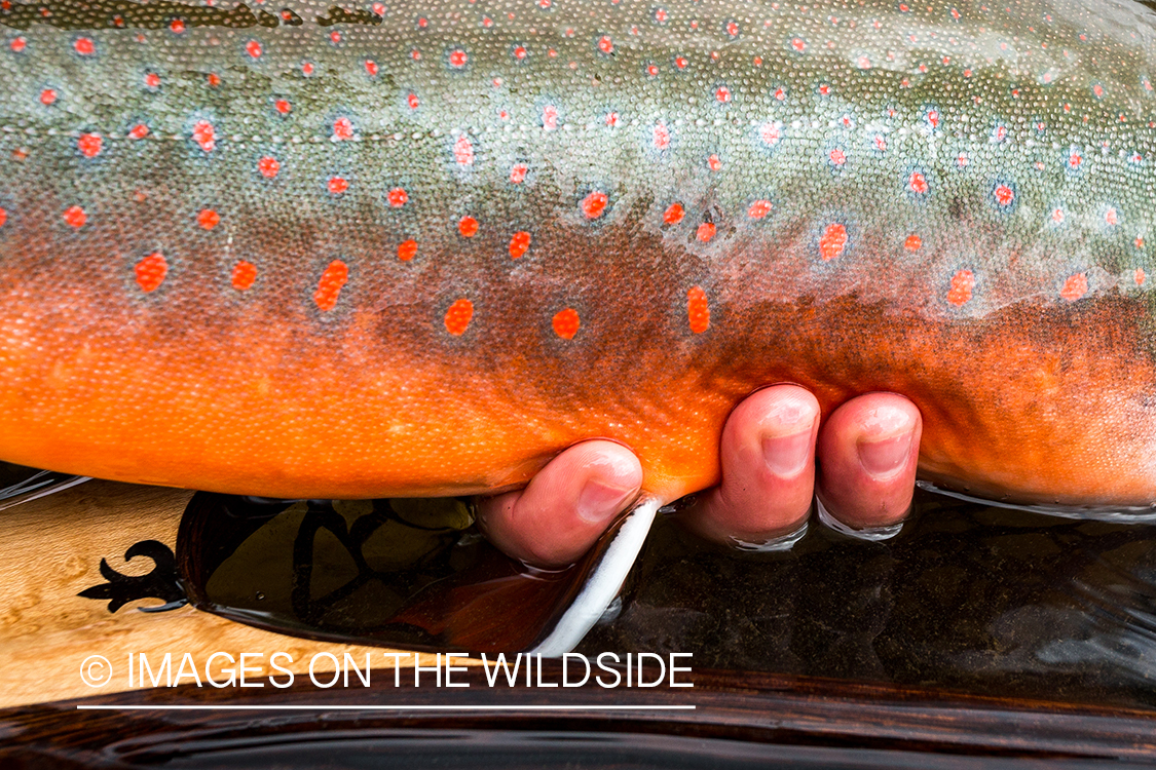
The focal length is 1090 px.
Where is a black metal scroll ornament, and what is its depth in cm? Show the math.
Location: (141, 583)
Endpoints: (76, 594), (176, 574)
Apparent size = √((176 − 76)² + (594 − 574)²) = 102 px
Physical size ≈ 2.1 cm
Distance = focal length × physical size / apparent size = 1090 × 2.1 / 102 = 22.4 cm
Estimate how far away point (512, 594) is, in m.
0.243
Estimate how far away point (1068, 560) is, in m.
0.255
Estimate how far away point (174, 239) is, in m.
0.208
